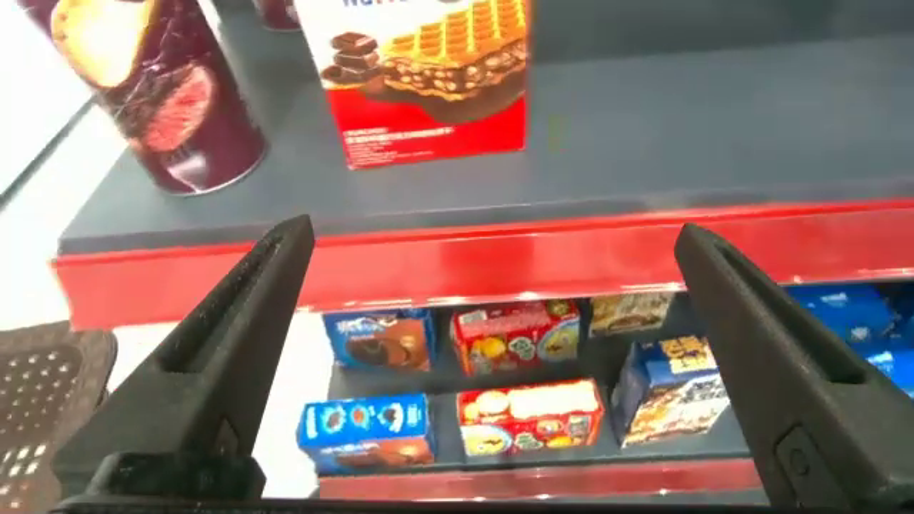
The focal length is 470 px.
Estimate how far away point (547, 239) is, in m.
0.225
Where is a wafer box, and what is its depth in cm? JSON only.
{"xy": [427, 72], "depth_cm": 21.6}
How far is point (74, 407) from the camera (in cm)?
24.8
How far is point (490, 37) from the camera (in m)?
0.207
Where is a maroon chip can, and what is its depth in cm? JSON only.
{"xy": [163, 86], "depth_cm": 21.5}
